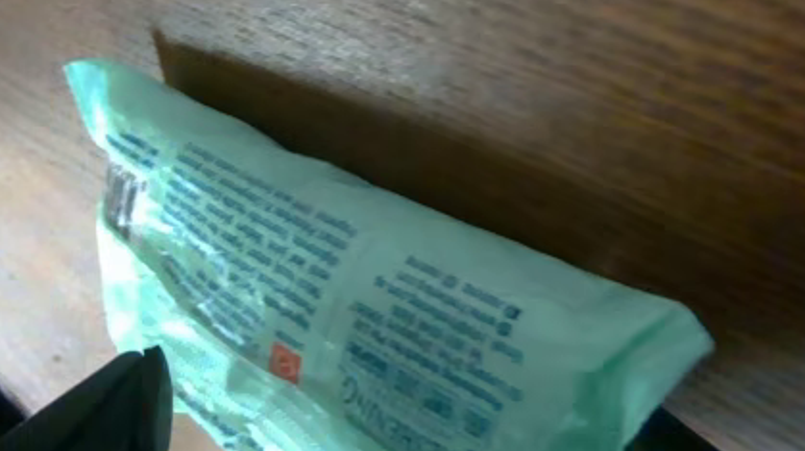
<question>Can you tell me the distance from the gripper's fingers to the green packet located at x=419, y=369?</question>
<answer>About 21mm.</answer>
